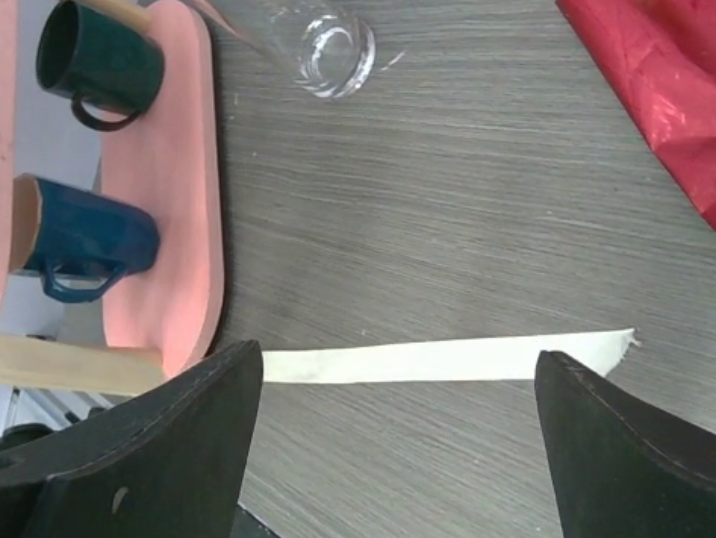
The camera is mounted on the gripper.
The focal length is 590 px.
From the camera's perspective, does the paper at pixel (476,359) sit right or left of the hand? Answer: right
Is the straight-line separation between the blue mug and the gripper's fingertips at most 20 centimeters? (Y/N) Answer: N
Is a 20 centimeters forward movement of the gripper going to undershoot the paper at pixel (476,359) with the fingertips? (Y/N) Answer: N
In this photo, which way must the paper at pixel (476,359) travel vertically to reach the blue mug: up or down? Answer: up
